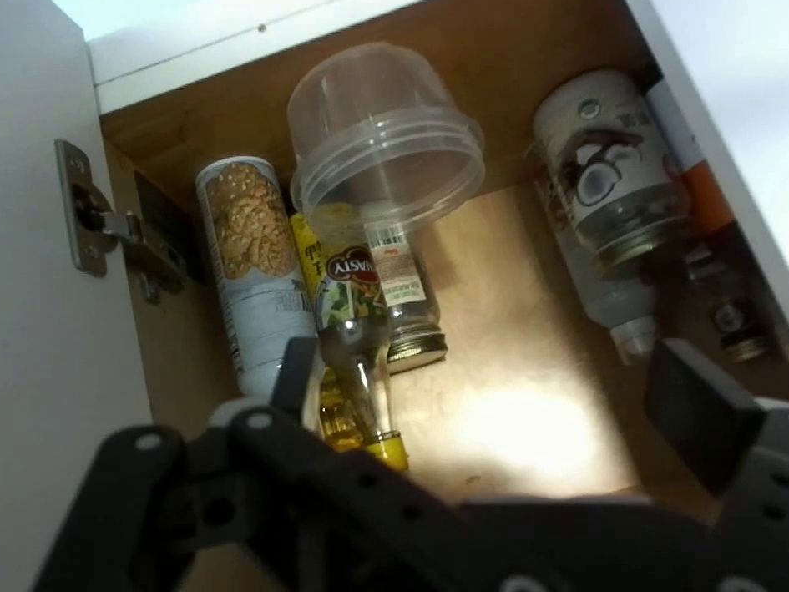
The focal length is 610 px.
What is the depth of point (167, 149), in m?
0.383
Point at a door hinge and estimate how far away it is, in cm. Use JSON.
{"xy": [93, 217], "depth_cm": 29.1}
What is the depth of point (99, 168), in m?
0.311
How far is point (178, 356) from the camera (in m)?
0.354
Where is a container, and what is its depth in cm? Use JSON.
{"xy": [381, 134], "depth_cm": 31.4}
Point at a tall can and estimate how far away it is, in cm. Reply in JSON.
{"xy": [252, 250], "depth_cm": 39.2}
